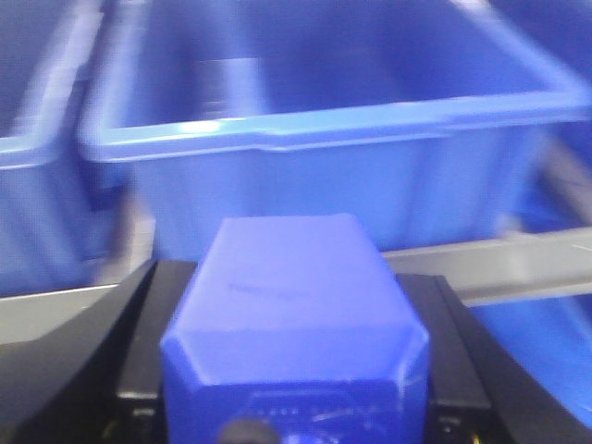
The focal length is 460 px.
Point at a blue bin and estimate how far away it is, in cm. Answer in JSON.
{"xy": [294, 333], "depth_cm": 7.4}
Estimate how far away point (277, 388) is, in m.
0.067
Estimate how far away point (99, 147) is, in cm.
29.8
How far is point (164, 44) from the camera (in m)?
0.563
